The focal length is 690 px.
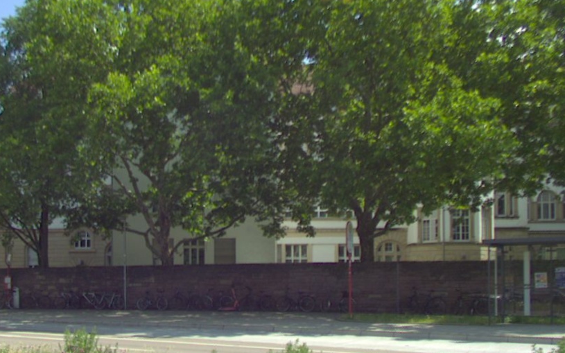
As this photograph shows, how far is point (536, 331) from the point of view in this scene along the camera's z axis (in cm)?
2024

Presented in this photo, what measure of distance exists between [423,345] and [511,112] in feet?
45.6

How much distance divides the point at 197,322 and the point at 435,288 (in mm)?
10771

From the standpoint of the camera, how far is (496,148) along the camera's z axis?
943 inches

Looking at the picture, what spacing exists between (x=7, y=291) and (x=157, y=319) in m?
12.9

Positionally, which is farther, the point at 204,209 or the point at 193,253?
the point at 193,253

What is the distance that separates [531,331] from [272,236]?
20906 mm

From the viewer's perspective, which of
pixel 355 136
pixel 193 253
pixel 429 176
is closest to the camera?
pixel 429 176

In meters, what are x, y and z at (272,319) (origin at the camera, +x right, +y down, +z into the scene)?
(-0.40, 5.46, 27.25)

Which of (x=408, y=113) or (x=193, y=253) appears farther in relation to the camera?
(x=193, y=253)

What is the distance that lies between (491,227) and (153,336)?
143 ft

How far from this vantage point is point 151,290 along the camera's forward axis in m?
33.6

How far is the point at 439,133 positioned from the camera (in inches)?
940

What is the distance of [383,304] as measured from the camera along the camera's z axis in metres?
31.0

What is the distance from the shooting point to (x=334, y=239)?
61.0 m

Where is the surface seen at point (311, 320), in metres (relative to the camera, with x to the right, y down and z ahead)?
(1.09, 5.34, 26.80)

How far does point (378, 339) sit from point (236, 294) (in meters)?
13.2

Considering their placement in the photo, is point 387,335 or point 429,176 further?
point 429,176

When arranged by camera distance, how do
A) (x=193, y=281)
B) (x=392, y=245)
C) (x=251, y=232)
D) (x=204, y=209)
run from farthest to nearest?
1. (x=392, y=245)
2. (x=251, y=232)
3. (x=204, y=209)
4. (x=193, y=281)

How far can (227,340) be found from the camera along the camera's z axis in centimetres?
2023

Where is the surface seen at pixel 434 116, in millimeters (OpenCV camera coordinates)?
(4781, -1830, 24352)

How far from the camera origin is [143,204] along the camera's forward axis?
35389 millimetres

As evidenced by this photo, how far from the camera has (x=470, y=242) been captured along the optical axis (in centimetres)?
5863
